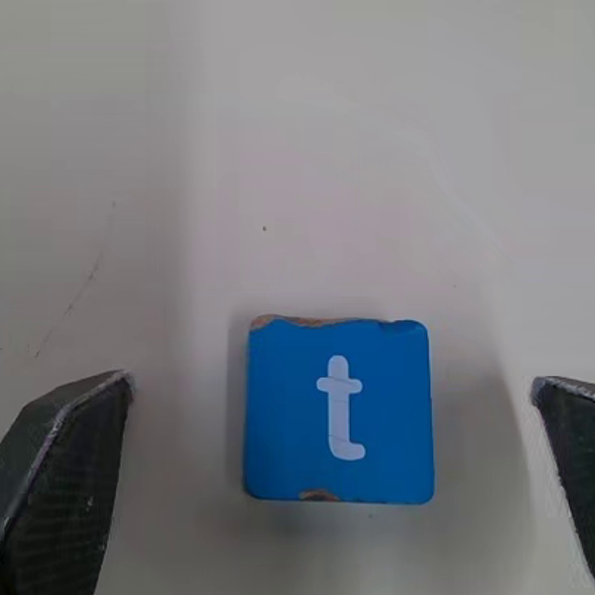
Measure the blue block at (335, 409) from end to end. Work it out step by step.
Real size ≈ 3.1 cm
Edge pixels: (247, 407), (431, 413)
Apparent size = sqrt((431 - 247)^2 + (413 - 407)^2) = 184 px
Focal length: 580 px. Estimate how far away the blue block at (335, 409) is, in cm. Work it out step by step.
Depth = focal length * real size / apparent size = 580 * 3.1 / 184 = 9.8 cm
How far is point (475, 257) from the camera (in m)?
0.116
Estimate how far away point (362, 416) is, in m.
0.098
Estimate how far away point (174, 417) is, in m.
0.104
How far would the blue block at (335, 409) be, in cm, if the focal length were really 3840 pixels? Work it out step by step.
Depth = focal length * real size / apparent size = 3840 * 3.1 / 184 = 64.7 cm
